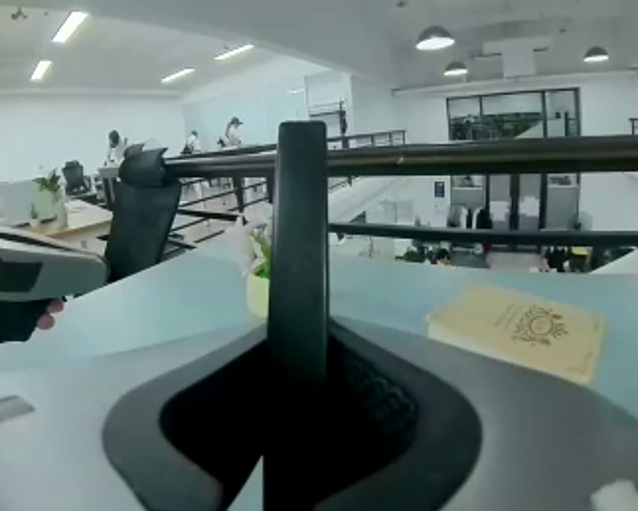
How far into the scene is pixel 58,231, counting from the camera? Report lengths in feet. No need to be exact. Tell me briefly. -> 4 ft, roughly.
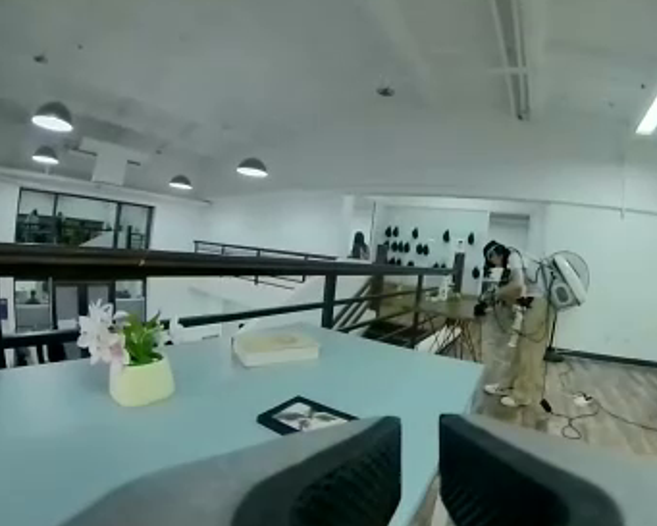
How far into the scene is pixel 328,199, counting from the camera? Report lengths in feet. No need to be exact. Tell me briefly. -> 17 ft, roughly.
